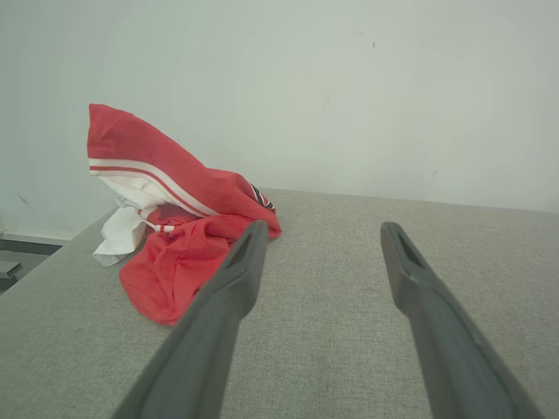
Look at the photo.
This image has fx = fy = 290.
Hey, which is nearer the camera, point (146,302) or point (27,54)? Reply in plain English. Point (146,302), it seems.
Hey, which is nearer the camera, point (280,66) or point (123,177)? Reply in plain English. Point (123,177), it seems.
Hey, which is nearer the camera, point (375,142) or point (103,406)? Reply in plain English. Point (103,406), it seems.
Estimate how far point (375,142) lies from point (123,177) in the physical scene. Reply in plain English. approx 49 centimetres
